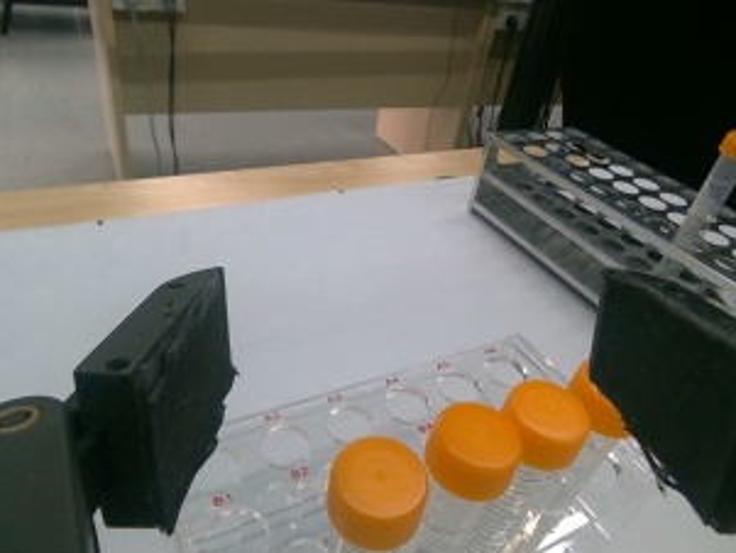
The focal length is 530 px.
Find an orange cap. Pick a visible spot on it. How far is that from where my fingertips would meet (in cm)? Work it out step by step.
Where the fingertips would meet: at (404, 302), depth ~ 11.2 cm
Orange cap: at (377, 480), depth ~ 10.9 cm
Forward = object depth - fingertip depth = 10.9 - 11.2 = -0.3 cm
Right of the fingertips ~ -0.6 cm
Down from the fingertips ~ 3.6 cm
Total distance = sqrt(forward**2 + right**2 + down**2) = sqrt((-0.3)**2 + (-0.6)**2 + 3.6**2) = 3.7 cm
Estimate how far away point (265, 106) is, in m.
1.600
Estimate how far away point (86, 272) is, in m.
0.340
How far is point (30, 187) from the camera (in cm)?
178.0
